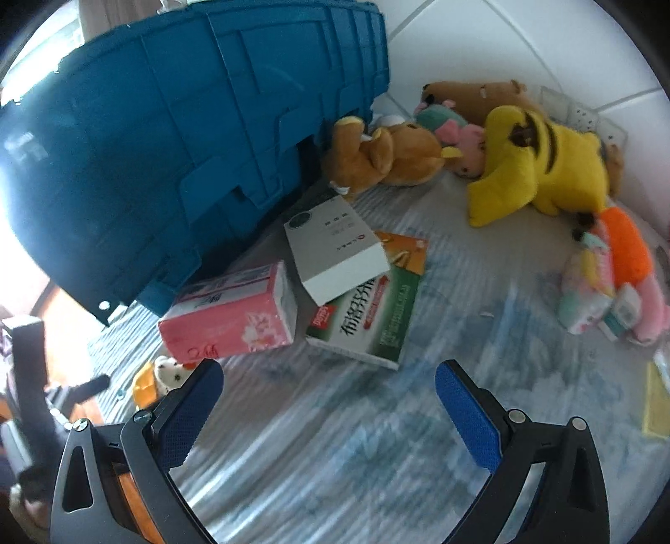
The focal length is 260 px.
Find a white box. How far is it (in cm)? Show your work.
Pixel: (338, 254)
Edge pixels: (296, 265), (368, 227)
Apparent size = √((368 − 296)² + (265 − 227)²) = 81 px
Actual size ≈ 7.6 cm
Depth = focal length × actual size / apparent size = 260 × 7.6 / 81 = 24.4 cm
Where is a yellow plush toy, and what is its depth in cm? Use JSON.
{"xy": [524, 174], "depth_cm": 22.3}
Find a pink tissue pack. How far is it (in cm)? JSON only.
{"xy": [247, 310], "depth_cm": 18.8}
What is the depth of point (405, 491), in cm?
14.5
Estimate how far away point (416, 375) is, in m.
0.20
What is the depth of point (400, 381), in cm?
20.2
